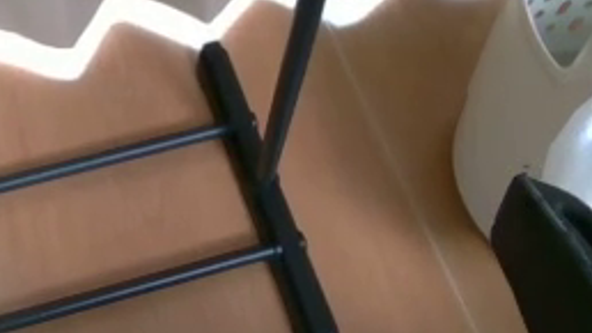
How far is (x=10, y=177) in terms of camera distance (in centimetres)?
82.7

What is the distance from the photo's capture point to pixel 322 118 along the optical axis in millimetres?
957

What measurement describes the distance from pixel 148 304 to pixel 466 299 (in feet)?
1.153

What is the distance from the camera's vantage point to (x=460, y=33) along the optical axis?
1.065 meters

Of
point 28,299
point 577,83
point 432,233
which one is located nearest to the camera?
point 577,83

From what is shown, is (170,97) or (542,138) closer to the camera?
(542,138)

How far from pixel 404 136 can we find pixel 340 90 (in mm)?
99

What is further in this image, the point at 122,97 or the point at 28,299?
the point at 122,97

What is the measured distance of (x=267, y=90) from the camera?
3.155ft

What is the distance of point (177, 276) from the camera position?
0.803 meters

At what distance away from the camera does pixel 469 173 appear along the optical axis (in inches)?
33.88

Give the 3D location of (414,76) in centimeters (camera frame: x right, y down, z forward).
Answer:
(14.6, -11.2, 101.5)

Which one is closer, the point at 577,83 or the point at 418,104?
the point at 577,83

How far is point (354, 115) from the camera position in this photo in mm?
967

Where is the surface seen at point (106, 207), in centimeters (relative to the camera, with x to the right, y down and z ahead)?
(-21.5, 4.6, 84.2)

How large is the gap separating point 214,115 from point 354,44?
22.2 centimetres

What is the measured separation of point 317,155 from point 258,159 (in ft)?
0.292

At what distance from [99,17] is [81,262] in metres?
0.309

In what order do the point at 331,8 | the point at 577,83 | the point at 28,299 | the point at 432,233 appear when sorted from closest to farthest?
the point at 577,83 < the point at 28,299 < the point at 432,233 < the point at 331,8

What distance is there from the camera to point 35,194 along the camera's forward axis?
83.6 cm

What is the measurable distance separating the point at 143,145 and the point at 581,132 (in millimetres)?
475

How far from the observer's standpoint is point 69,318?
0.771 meters

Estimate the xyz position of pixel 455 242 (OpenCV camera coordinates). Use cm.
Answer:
(17.9, 8.8, 89.7)
